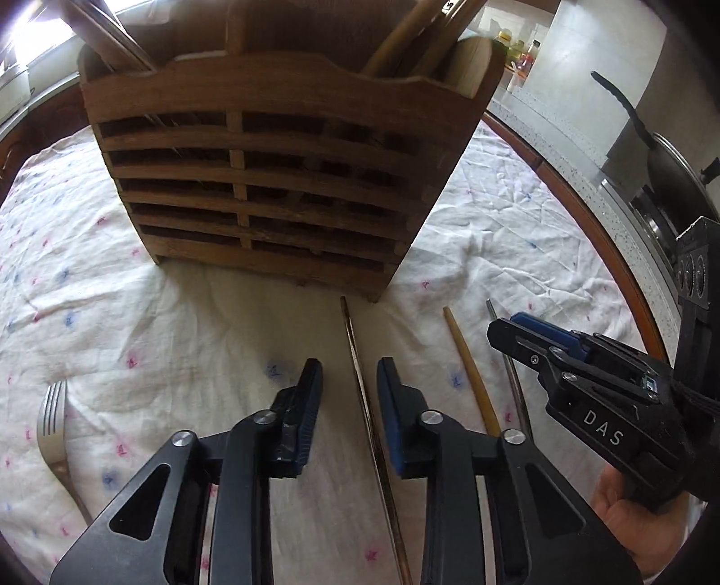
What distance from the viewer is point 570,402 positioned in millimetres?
77

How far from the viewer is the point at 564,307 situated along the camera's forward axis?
0.618ft

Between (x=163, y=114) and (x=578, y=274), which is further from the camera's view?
(x=578, y=274)

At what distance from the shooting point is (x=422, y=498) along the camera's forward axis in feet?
0.339

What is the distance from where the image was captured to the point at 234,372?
12.0 cm

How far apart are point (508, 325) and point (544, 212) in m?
0.231

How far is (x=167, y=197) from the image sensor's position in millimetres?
98

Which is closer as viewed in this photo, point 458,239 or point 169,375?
point 169,375

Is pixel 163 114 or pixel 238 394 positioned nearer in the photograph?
pixel 163 114

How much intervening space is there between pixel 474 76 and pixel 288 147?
0.064 m

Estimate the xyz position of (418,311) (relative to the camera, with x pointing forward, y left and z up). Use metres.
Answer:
(0.157, -0.042, -0.009)

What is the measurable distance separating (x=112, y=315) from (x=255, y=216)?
10.4 centimetres

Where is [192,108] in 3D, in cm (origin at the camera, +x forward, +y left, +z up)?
(6.4, 5.0, 6.1)

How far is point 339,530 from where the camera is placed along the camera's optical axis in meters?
0.090

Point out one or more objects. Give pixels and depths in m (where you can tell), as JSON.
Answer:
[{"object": "wooden holder", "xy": [266, 179], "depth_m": 0.091}, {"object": "fork", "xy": [53, 428]}]

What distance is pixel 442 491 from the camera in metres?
0.050

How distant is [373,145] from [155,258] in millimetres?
138

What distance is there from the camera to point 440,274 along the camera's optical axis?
176mm
